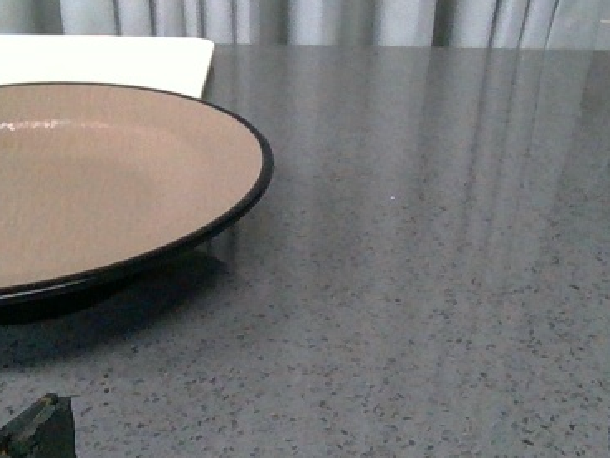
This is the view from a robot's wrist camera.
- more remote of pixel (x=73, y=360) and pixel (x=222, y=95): Pixel (x=222, y=95).
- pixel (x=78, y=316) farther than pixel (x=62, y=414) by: 16.7 cm.
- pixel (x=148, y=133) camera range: 34.5 cm.
